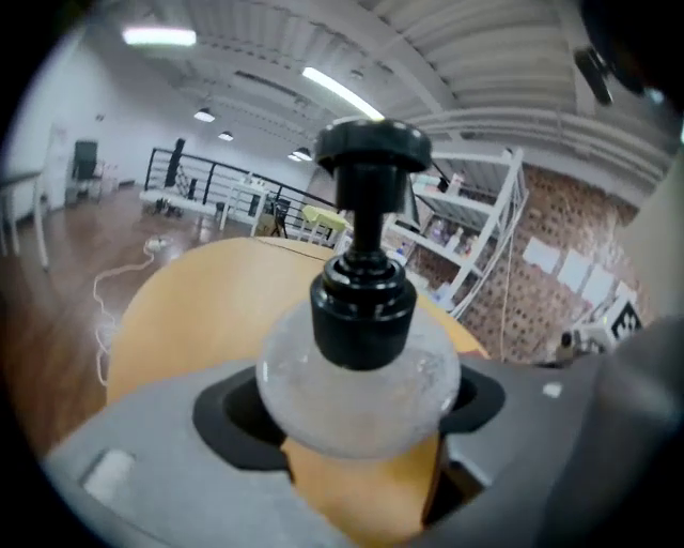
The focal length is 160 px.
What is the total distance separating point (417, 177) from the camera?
1376 millimetres

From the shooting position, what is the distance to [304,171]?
4.903 meters

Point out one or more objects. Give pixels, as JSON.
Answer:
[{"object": "soap dispenser", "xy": [358, 376]}]

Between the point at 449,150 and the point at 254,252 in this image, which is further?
the point at 449,150

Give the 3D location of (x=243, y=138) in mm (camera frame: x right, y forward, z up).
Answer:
(-3066, 3383, 3838)

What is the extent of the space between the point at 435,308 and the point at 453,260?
52.9cm

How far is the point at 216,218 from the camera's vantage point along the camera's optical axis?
2178 millimetres

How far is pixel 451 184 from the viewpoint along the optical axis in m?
1.121

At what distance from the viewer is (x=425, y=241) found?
1.177 m

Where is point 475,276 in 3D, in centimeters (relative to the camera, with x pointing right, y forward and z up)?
(117.0, 127.1, -5.6)

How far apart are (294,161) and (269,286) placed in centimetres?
577.1

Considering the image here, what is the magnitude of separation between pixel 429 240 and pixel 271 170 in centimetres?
524.3

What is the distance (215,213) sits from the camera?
2189 millimetres

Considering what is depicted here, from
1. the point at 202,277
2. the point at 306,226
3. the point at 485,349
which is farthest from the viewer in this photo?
the point at 306,226

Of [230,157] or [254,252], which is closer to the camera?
[254,252]

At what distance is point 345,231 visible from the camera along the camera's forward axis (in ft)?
7.910

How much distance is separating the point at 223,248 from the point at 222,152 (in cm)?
543.8

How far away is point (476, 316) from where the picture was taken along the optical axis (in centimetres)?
121.6
